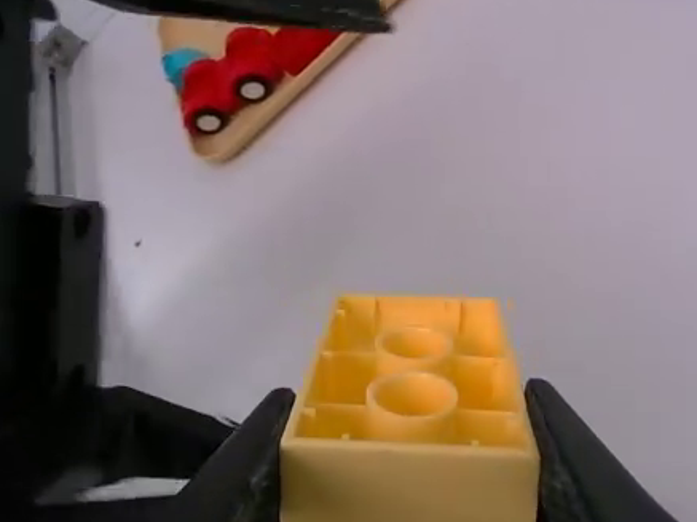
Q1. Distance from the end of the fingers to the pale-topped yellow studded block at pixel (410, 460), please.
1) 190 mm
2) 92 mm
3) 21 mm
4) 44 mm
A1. 3

